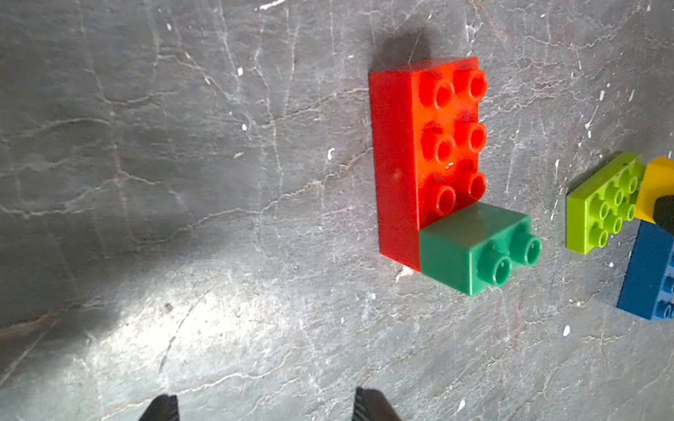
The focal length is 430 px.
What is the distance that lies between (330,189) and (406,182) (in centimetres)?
2.5

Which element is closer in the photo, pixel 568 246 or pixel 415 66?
pixel 415 66

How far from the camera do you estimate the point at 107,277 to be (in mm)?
103

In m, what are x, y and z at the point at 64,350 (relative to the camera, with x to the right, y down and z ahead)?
(-0.069, 0.034, 0.100)

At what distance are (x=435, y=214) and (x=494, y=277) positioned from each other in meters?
0.025

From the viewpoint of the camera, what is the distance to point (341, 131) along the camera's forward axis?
0.468ft

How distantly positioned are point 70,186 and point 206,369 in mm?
67

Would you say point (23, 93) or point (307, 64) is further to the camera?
point (307, 64)

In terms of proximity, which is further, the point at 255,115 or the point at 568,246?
the point at 568,246

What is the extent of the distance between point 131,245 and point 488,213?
0.377ft

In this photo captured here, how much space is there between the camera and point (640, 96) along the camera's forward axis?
284 mm

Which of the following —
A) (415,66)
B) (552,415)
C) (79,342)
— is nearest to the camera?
(79,342)

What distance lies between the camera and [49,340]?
0.097m

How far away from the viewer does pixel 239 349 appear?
0.135 metres

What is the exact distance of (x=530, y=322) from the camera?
258mm

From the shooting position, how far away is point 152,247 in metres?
0.109

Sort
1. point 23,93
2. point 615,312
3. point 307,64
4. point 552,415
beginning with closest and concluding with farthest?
point 23,93, point 307,64, point 552,415, point 615,312

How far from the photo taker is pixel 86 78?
9.0 cm

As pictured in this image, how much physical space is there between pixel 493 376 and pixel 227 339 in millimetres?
165

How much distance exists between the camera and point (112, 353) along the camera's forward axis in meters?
0.109

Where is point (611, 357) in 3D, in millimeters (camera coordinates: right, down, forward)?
(189, 96, 346)

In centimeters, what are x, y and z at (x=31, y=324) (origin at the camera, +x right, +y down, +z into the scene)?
(-7.4, 2.6, 9.4)

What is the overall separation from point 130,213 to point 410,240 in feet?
0.302
